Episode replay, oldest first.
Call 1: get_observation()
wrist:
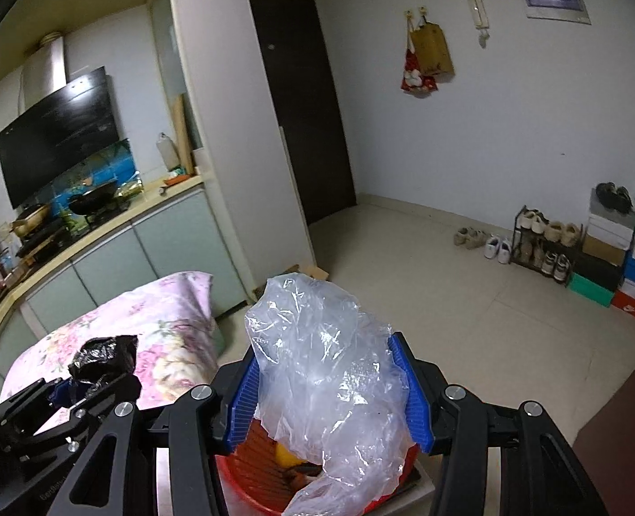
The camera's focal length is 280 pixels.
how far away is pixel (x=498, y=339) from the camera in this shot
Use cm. 92.6 centimeters
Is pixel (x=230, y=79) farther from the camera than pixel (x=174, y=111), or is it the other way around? pixel (x=174, y=111)
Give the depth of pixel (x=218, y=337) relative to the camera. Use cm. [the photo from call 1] 123.7 centimeters
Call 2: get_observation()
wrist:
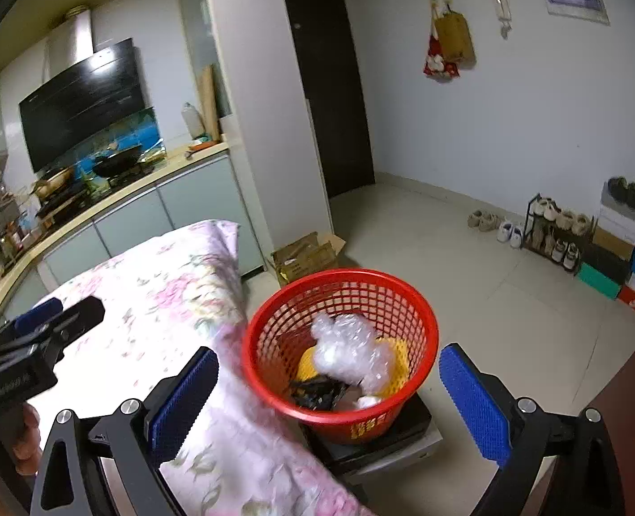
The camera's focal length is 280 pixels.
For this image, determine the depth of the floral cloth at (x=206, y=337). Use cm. 27.3 centimeters
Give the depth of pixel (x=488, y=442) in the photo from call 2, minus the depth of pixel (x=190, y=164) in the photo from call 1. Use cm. -107.0 centimeters
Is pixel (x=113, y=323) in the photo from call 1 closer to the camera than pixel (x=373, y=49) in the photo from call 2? yes
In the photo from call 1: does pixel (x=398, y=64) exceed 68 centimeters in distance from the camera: yes
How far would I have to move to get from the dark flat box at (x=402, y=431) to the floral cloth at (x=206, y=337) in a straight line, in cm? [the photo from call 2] 30.3 centimeters
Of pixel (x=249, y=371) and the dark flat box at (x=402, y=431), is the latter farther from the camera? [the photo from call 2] yes
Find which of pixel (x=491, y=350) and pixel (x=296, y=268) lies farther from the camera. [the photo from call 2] pixel (x=296, y=268)
